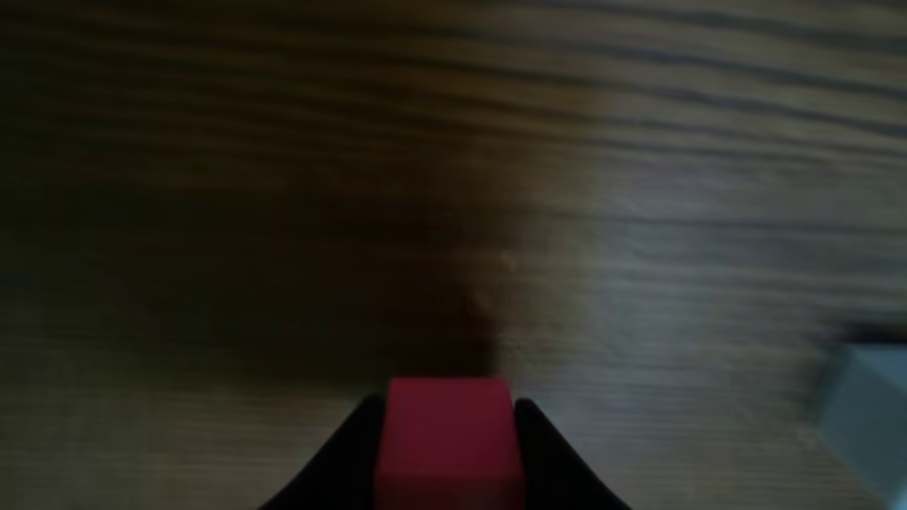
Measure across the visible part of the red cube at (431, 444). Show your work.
Physical size: about 2.4 cm
Opposite edges: (381, 444), (517, 444)
Apparent size = 517 - 381 = 136 px
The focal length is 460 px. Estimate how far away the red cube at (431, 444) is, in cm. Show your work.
Depth = focal length * physical size / apparent size = 460 * 2.4 / 136 = 8.1 cm
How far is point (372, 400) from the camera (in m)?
0.093
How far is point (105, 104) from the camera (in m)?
0.084
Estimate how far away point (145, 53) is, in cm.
8.1
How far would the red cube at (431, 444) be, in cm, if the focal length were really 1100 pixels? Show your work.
Depth = focal length * physical size / apparent size = 1100 * 2.4 / 136 = 19.4 cm
